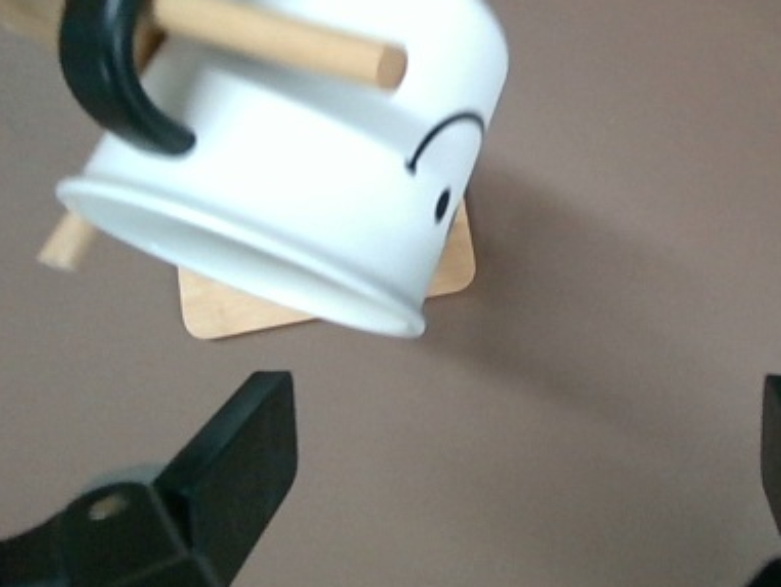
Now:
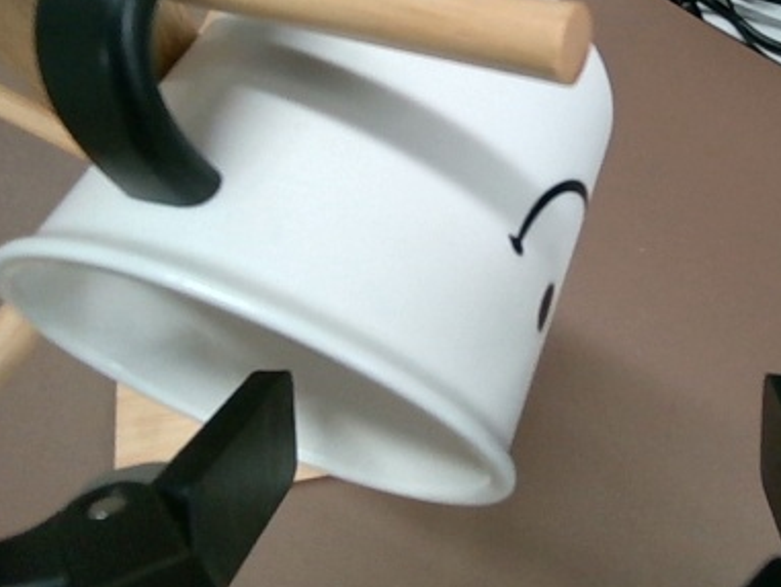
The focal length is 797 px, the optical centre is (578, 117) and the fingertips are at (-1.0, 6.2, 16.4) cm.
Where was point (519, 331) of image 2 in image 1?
[416, 228]
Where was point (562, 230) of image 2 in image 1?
[457, 150]
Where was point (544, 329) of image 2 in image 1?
[443, 222]
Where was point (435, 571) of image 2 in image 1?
[442, 383]
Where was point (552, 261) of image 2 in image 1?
[447, 175]
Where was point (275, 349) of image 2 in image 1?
[248, 253]
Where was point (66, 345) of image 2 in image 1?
[117, 236]
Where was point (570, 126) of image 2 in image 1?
[461, 71]
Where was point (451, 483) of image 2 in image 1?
[391, 324]
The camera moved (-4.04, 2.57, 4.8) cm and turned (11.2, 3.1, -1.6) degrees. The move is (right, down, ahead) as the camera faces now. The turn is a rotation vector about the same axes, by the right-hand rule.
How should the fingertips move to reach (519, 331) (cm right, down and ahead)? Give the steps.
In image 1: (416, 228)
Lens distortion: small
With the camera's turn undone = (416, 228) rotated by (-11.2, -3.1, 1.6) degrees = (356, 390)
Disparity in x = 356 - 519 = -163 px
Pixels from centre = 356 - 578 = -222 px
Depth = (focal length * move right - pixels from centre * move ahead) / disparity = (797 * (-4.04) - (-222) * 4.8) / (-163) = (-3219.88 - (-1065.6)) / (-163) = -2154.28 / (-163) = 13.2 cm
Right of the camera = (x - centre x) * depth / focal length = (519 - 578) * 13.2 / 797 = -1.0 cm
Down from the camera = (y - centre y) * depth / focal length = (331 - 117) * 13.2 / 797 = 3.5 cm
From the fingertips = (right, down, depth) - fingertips = (-1.0, 3.5, 13.2) - (-1.0, 6.2, 16.4) = (0.0, -2.7, -3.2) cm
Between the fingers? no
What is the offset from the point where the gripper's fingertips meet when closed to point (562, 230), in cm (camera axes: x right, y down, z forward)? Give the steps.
In image 1: (457, 150)
Lens distortion: small
With the camera's turn undone = (457, 150) rotated by (-11.2, -3.1, 1.6) degrees = (405, 306)
Disparity in x = 405 - 562 = -157 px
Pixels from centre = 405 - 578 = -173 px
Depth = (focal length * move right - pixels from centre * move ahead) / disparity = (797 * (-4.04) - (-173) * 4.8) / (-157) = (-3219.88 - (-830.4)) / (-157) = -2389.48 / (-157) = 15.2 cm
Right of the camera = (x - centre x) * depth / focal length = (562 - 578) * 15.2 / 797 = -0.3 cm
Down from the camera = (y - centre y) * depth / focal length = (230 - 117) * 15.2 / 797 = 2.2 cm
From the fingertips = (right, down, depth) - fingertips = (-0.3, 2.2, 15.2) - (-1.0, 6.2, 16.4) = (0.7, -4.0, -1.2) cm
Between the fingers? no
